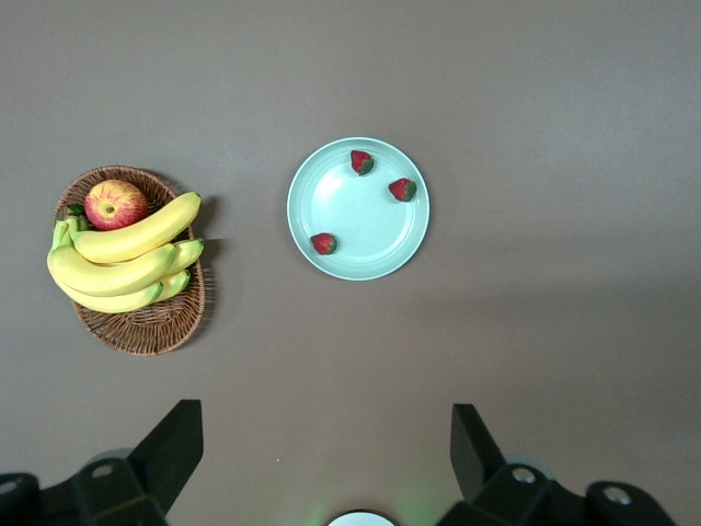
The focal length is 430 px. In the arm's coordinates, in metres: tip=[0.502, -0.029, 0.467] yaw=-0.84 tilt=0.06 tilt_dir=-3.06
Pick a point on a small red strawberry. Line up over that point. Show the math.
Small red strawberry: at (324, 243)
Spot straight below the gripper: (358, 268)
Offset right in the image ~ -0.045 m
Offset up in the image ~ 0.038 m
Image right, in the arm's axes = (cos(yaw), sin(yaw)) = (cos(-0.84), sin(-0.84)) = (0.667, -0.745)
Image up, in the arm's axes = (-sin(yaw), cos(yaw)) = (0.745, 0.667)
Move = offset right * image right + offset up * image up = -0.045 * (0.667, -0.745) + 0.038 * (0.745, 0.667) = (-0.002, 0.059) m
New position = tip + move = (0.502, -0.029) + (-0.002, 0.059) = (0.500, 0.030) m
Distance to move = sqrt((-0.002)**2 + 0.059**2) = 0.059 m
Lined up before the move (within 0.02 m)? 0.059 >= 0.02, so no
